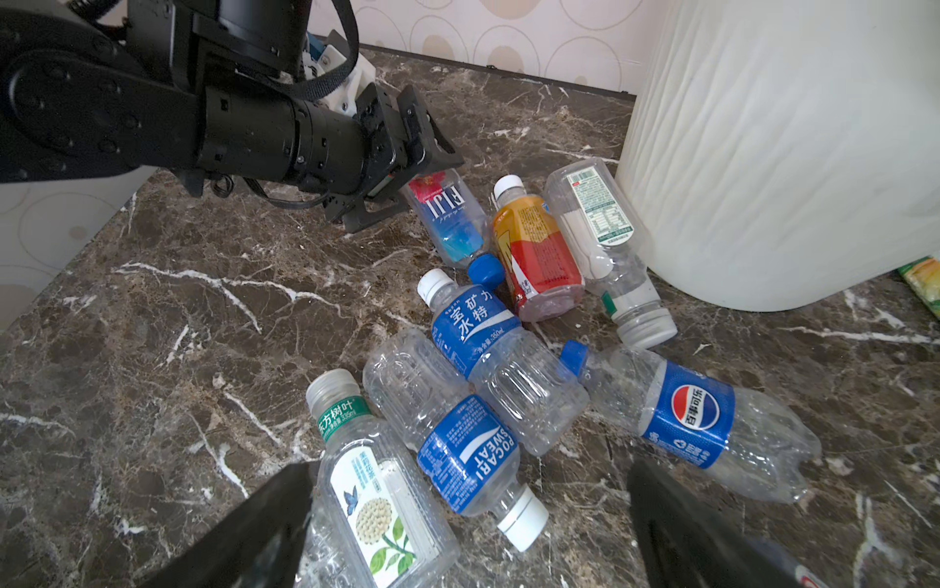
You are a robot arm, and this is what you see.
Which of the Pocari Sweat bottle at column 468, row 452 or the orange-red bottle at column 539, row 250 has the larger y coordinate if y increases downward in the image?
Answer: The Pocari Sweat bottle
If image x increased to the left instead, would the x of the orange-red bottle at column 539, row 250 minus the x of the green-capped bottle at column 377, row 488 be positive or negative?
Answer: Negative
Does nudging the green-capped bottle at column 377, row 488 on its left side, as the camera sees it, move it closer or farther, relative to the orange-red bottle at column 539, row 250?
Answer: Closer
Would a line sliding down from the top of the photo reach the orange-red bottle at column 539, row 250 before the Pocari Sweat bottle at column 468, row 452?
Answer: Yes
